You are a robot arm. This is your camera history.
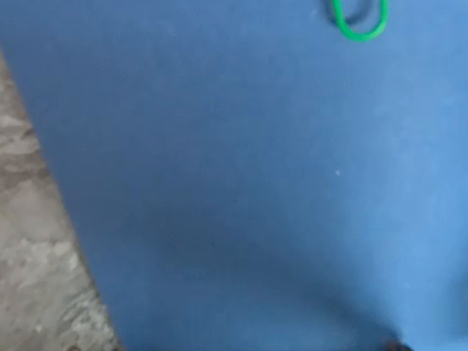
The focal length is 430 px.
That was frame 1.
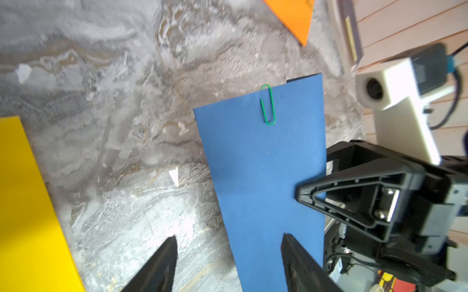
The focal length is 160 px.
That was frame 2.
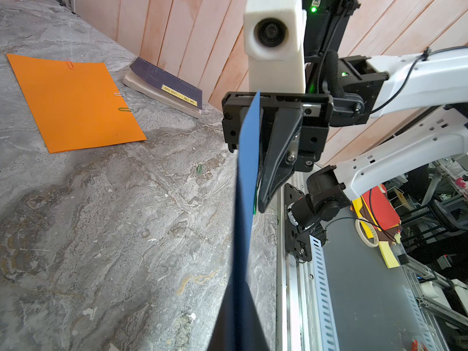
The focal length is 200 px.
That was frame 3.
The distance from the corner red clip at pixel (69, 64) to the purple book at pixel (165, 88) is 7.2 inches.
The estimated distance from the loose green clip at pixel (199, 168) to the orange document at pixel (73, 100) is 9.9 inches.
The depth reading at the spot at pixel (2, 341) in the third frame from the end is 3.5 inches.
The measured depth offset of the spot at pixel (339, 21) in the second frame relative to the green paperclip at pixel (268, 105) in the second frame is 8.7 inches.
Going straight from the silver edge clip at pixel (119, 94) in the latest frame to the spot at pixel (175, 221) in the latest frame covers 11.5 inches.
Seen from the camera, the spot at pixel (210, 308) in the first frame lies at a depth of 4.1 inches.
